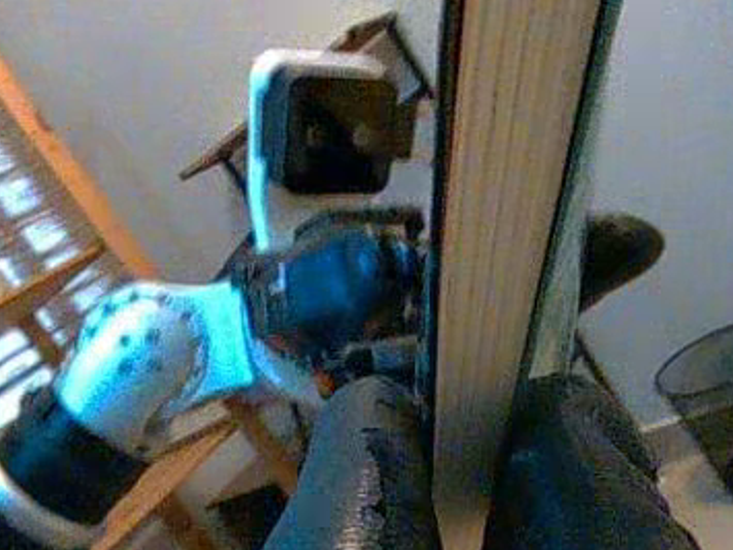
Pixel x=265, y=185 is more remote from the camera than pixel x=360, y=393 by 7.8 in.
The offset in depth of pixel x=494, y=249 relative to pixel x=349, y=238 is -7.3 in.
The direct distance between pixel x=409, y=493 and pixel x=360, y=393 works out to 0.7 in.
